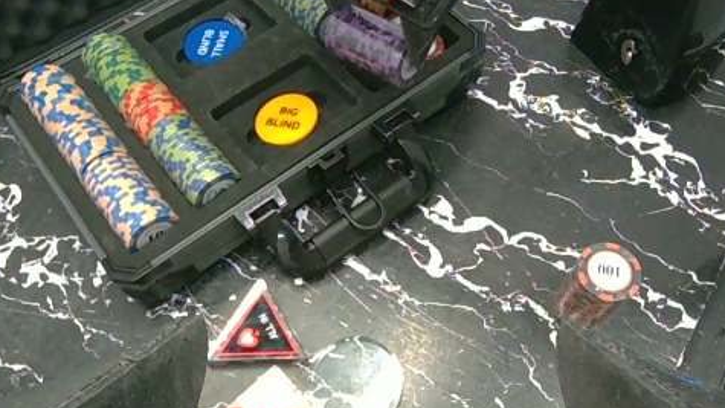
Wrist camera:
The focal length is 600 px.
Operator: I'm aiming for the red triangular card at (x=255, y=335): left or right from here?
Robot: left
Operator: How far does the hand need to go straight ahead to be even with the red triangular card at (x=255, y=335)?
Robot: 0.144 metres
